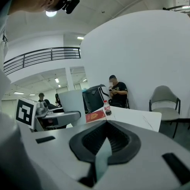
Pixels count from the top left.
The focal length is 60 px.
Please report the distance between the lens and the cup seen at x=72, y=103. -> That's 0.17 metres.
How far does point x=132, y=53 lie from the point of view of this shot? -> About 0.90 metres.
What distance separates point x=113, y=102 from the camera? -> It's 1.21 metres away.
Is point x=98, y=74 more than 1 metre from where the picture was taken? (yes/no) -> Yes.
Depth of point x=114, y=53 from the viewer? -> Estimated at 1.26 metres.
